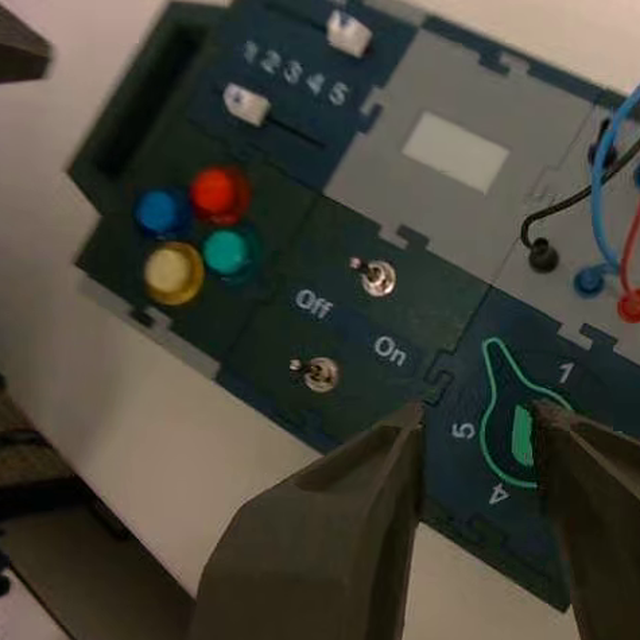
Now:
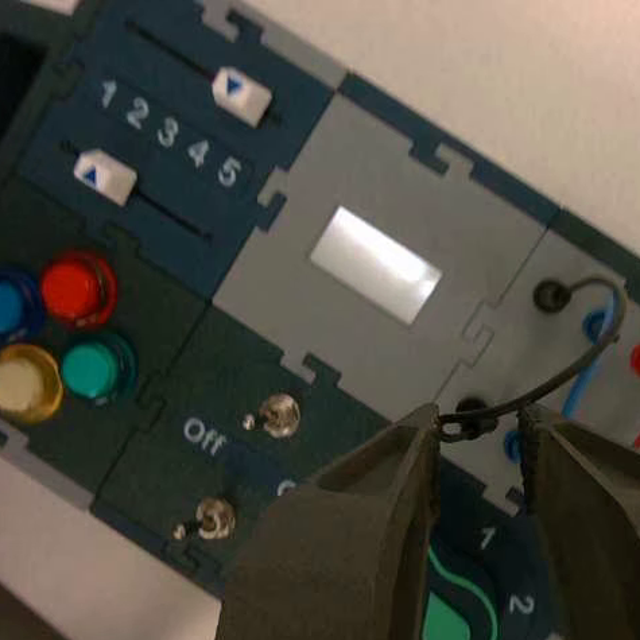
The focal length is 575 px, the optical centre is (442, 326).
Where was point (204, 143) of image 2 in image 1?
[319, 75]
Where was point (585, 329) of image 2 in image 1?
[635, 179]
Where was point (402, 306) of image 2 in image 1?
[478, 179]
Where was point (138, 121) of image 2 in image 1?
[270, 67]
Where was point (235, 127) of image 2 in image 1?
[343, 62]
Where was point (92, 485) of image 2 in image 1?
[219, 354]
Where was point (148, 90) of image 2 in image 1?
[278, 45]
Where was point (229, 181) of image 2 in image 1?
[339, 100]
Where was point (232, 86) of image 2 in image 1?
[342, 23]
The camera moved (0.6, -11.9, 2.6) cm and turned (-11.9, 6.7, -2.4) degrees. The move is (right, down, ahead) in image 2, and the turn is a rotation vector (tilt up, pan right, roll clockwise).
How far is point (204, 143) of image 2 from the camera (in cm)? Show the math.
Match in image 1: (319, 75)
Lens distortion: small
With the camera's turn undone = (319, 75) rotated by (11.9, -6.7, 2.4) degrees = (241, -104)
Shift in y = -104 - 143 = -247 px
Pixels from centre = -104 - 326 = -430 px
Depth = (focal length * move down - pixels from centre * move ahead) / shift = (575 * (-11.9) - (-430) * 2.6) / (-247) = (-6842.5 - (-1118)) / (-247) = -5724.5 / (-247) = 23.2 cm
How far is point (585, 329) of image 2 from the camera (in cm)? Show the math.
Match in image 1: (635, 179)
Lens distortion: small
With the camera's turn undone = (635, 179) rotated by (11.9, -6.7, 2.4) degrees = (583, 58)
Shift in y = 58 - 329 = -271 px
Pixels from centre = 58 - 326 = -268 px
Depth = (focal length * move down - pixels from centre * move ahead) / shift = (575 * (-11.9) - (-268) * 2.6) / (-271) = (-6842.5 - (-696.8)) / (-271) = -6145.7 / (-271) = 22.7 cm
